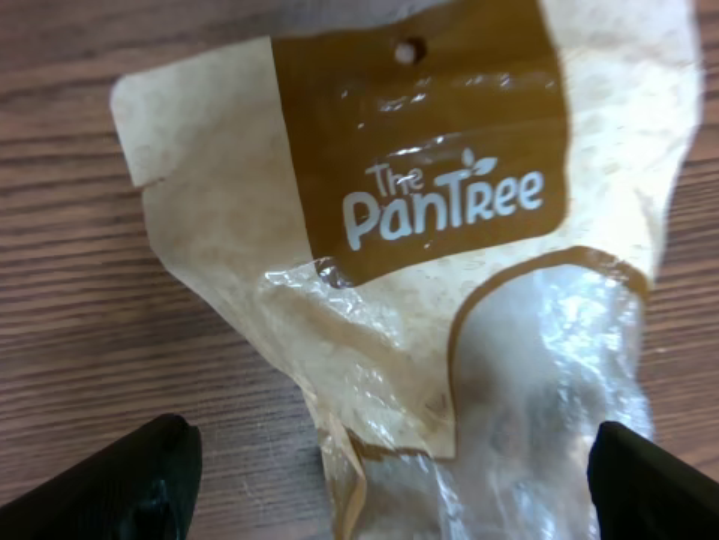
Depth-wise, along the approach, the snack bag located at (435, 285) lies in front of the fingers by 0.038 meters.
Pointing the fingers straight at the snack bag located at (435, 285) calls for a shift of 0.012 meters to the right and 0.015 meters up.
